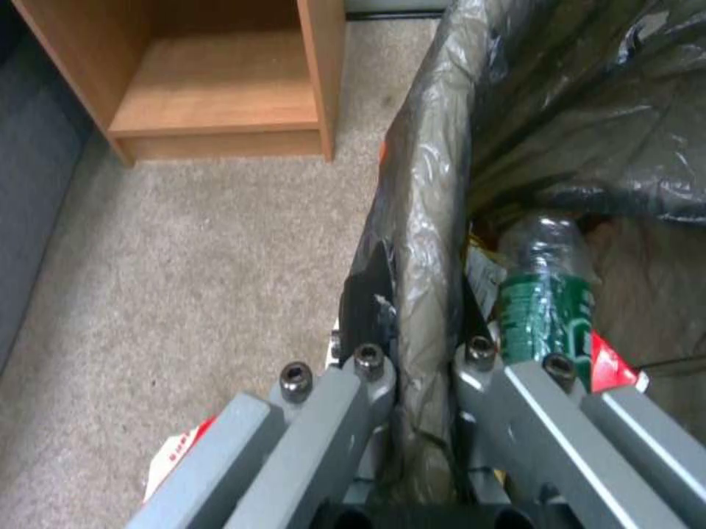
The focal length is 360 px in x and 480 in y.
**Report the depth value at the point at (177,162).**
The estimated depth of the point at (177,162) from the camera is 67.1 cm.

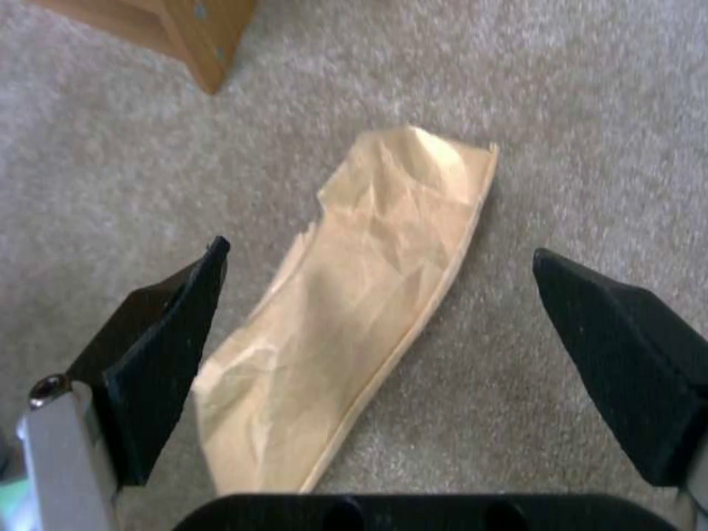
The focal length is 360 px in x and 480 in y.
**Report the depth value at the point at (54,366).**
The estimated depth of the point at (54,366) from the camera is 24.0 cm.

